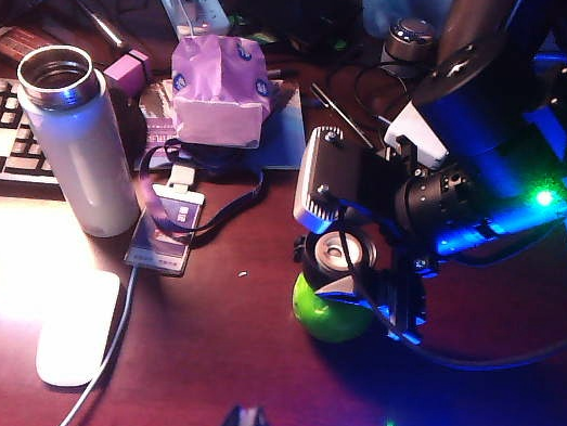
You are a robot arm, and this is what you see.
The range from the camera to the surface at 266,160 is 60.5 centimeters.
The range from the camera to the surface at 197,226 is 54.9 centimeters.
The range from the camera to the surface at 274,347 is 47.7 centimeters.
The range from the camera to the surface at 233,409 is 44.2 centimeters.
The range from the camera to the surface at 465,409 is 45.7 centimeters.
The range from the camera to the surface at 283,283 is 51.9 centimeters.
